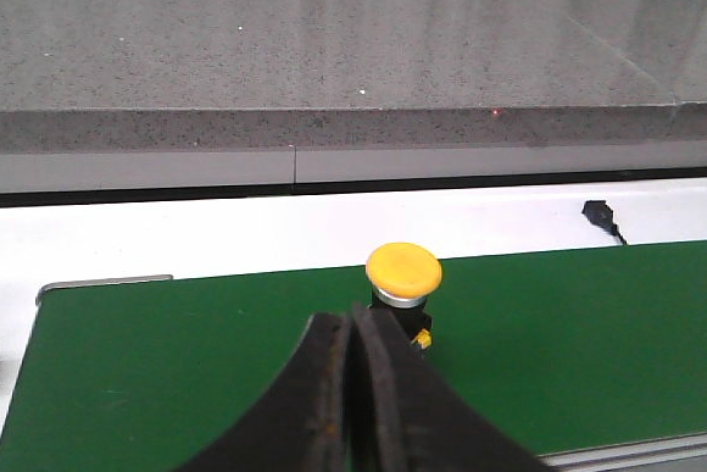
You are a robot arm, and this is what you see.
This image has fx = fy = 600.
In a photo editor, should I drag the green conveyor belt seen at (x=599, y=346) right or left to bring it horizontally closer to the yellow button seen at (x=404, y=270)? left
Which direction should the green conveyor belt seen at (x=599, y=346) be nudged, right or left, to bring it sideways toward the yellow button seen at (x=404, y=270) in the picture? left
